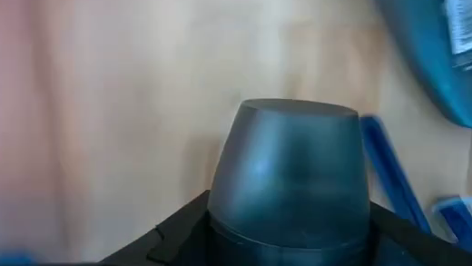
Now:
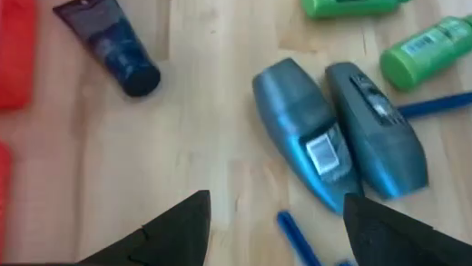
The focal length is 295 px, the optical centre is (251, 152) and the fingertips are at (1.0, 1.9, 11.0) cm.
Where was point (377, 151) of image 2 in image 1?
out of view
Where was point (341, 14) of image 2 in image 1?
out of view
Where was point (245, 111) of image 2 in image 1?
out of view
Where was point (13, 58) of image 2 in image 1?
out of view
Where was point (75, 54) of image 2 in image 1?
out of view
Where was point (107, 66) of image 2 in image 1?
out of view
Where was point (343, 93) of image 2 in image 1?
out of view
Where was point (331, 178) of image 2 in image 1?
out of view
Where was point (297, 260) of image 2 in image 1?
[380, 187]
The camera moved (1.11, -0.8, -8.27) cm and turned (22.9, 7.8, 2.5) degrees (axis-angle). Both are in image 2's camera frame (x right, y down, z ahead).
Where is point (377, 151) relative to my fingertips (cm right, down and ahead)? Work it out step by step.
Match in image 1: out of view, so can't triangulate
Estimated depth ≈ 20.4 cm
Right of the camera = (x - centre x) × depth / focal length = (377 - 251) × 20.4 / 295 = 8.7 cm
Down from the camera = (y - centre y) × depth / focal length = (151 - 152) × 20.4 / 295 = -0.1 cm
Offset = (right, down, depth) - fingertips = (8.7, -0.1, 20.4) - (1.0, 1.9, 11.0) = (7.7, -2.0, 9.4) cm
Between the fingers? no
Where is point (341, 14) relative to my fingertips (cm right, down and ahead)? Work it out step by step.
Match in image 1: out of view, so can't triangulate
Estimated depth ≈ 25.7 cm
Right of the camera ≈ 8.0 cm
Down from the camera ≈ -12.2 cm
Offset = (right, down, depth) - fingertips = (8.0, -12.2, 25.7) - (1.0, 1.9, 11.0) = (7.0, -14.1, 14.7) cm
Between the fingers? no
